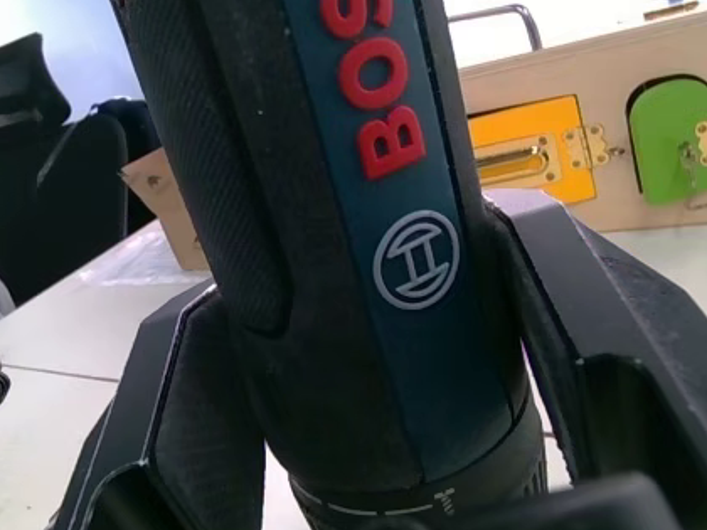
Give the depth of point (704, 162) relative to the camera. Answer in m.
Its depth is about 0.361 metres.

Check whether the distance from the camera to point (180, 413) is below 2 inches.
no

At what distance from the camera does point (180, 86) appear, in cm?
Estimated at 6.5 centimetres.

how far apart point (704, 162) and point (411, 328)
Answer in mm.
About 346 millimetres, straight-line.

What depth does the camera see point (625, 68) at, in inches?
Roughly 13.7 inches.

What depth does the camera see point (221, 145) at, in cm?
Estimated at 6.6 centimetres.

